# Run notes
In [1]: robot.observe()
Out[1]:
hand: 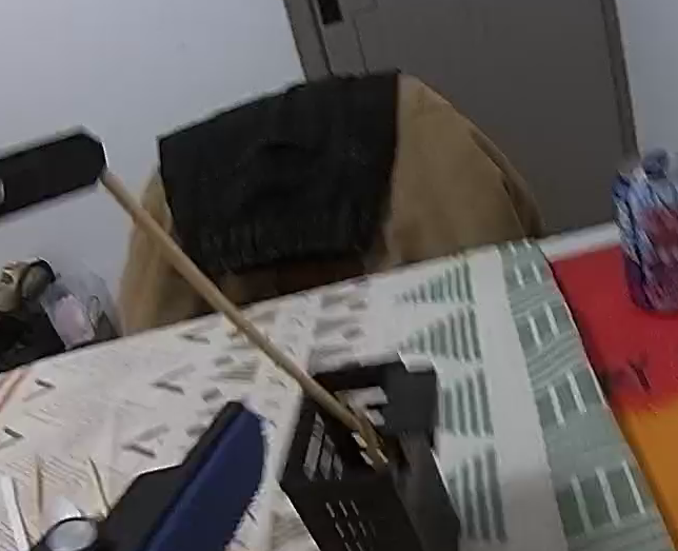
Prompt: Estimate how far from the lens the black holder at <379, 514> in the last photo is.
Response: approximately 0.251 m

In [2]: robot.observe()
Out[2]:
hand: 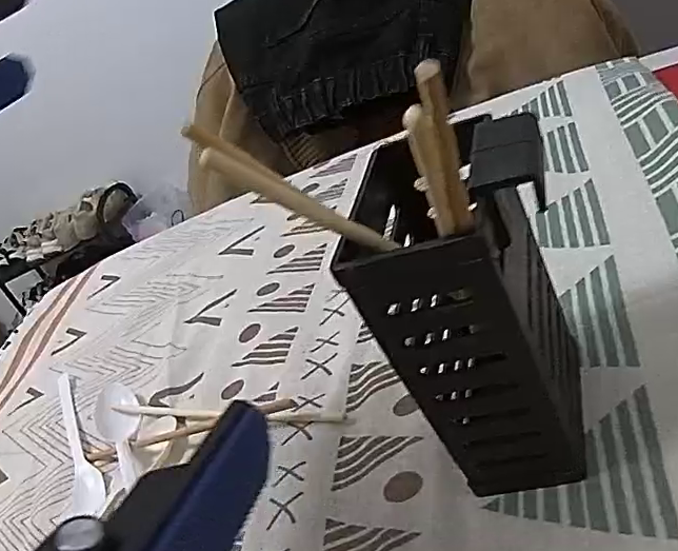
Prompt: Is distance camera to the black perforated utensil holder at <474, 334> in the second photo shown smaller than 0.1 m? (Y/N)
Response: N

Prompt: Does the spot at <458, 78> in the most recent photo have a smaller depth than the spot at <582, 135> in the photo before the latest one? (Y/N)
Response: Y

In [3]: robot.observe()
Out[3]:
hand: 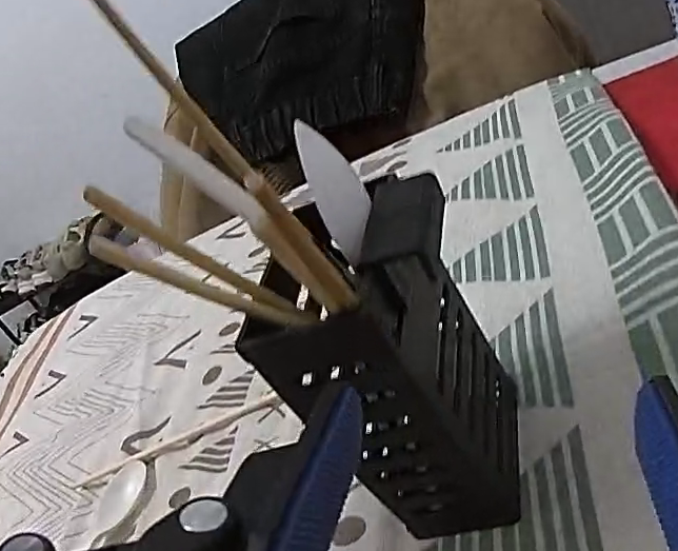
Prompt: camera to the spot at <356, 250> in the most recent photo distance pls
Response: approximately 0.201 m

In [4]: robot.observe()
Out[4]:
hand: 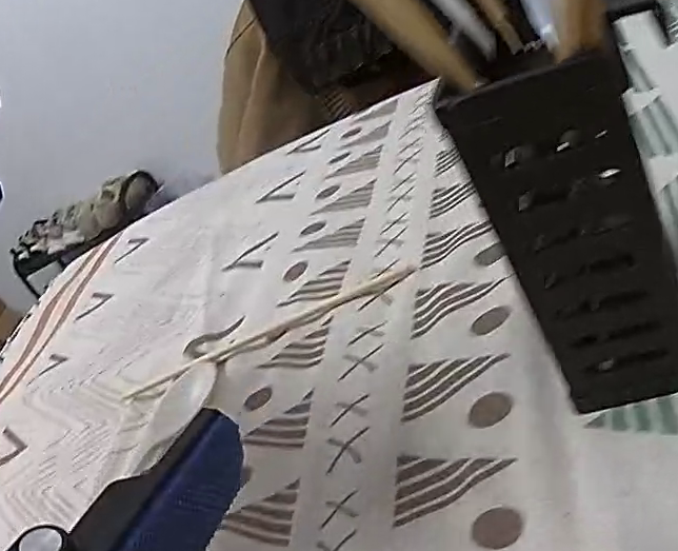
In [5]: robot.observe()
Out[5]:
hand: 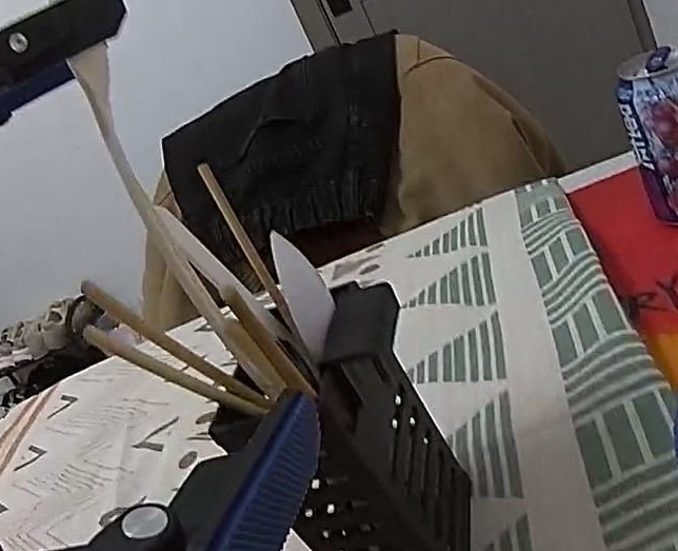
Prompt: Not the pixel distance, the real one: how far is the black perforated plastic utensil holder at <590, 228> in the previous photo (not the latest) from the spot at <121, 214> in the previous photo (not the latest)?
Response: approximately 1.912 m

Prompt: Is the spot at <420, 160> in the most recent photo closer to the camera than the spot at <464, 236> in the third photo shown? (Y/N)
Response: N

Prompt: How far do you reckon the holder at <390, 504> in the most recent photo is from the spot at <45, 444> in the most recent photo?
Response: approximately 0.498 m

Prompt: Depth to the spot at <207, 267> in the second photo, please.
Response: approximately 0.539 m

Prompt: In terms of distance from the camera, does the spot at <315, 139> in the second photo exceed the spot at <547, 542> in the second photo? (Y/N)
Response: Y

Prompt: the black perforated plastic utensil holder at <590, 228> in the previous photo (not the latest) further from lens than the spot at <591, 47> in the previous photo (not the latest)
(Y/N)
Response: Y

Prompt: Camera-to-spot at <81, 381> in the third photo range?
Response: approximately 0.547 m

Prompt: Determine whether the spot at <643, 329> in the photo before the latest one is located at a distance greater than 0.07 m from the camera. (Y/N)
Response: Y

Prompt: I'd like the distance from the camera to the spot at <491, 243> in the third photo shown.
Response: approximately 0.375 m

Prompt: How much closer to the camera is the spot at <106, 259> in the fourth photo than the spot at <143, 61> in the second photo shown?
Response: 1.196 m

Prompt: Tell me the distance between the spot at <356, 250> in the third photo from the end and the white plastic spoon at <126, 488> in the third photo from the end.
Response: approximately 0.273 m

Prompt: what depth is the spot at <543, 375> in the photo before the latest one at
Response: approximately 0.228 m

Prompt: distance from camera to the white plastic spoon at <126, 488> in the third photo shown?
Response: approximately 0.383 m

